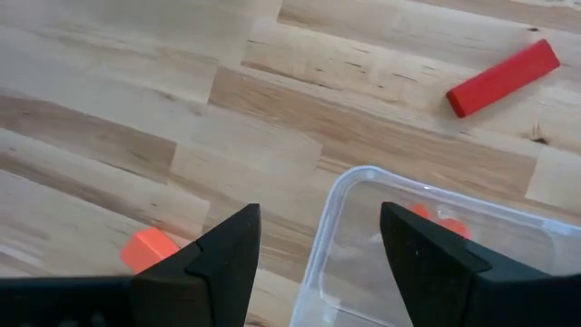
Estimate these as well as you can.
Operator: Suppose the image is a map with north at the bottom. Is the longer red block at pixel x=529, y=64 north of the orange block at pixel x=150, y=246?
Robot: no
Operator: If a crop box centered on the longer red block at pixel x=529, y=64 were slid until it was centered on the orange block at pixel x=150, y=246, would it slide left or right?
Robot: left
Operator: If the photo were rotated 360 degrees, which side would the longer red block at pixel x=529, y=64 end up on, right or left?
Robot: right
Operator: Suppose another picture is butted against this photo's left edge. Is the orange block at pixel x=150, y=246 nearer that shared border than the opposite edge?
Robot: yes
